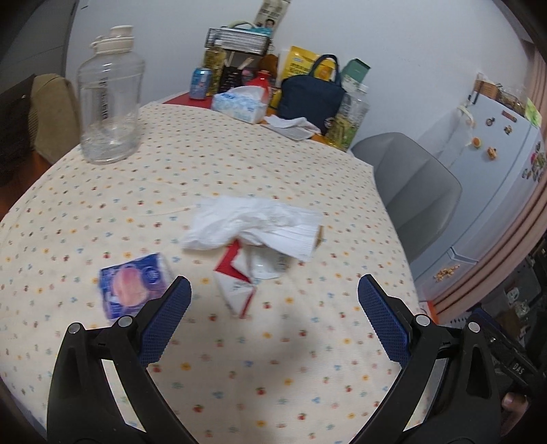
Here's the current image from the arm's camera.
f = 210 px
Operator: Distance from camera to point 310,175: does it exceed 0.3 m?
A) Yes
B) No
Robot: A
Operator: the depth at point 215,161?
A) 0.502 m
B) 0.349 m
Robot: B
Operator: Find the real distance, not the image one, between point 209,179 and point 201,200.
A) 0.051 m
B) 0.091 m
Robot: A
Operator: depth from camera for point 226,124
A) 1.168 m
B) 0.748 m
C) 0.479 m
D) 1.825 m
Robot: C
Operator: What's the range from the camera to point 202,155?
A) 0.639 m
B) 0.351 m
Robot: B
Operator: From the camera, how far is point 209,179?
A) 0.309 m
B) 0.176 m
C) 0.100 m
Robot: A
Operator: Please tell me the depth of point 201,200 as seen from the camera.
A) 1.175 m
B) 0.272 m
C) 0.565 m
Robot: B
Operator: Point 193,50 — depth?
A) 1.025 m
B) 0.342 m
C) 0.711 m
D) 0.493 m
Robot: C
